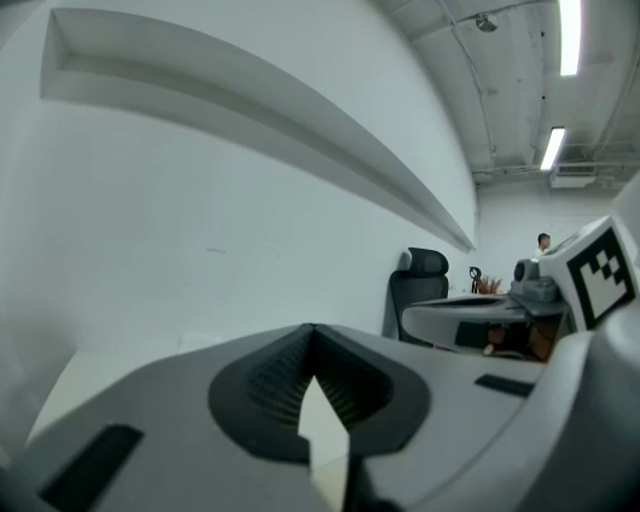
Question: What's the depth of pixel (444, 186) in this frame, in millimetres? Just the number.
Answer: 1149

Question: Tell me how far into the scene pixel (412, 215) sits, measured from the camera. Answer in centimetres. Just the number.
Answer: 108.9

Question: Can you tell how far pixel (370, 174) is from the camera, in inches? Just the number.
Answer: 30.0

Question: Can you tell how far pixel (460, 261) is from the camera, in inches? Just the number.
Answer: 100.6

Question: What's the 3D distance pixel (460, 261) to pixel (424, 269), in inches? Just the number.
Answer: 89.2

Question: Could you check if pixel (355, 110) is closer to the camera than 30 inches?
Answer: Yes.

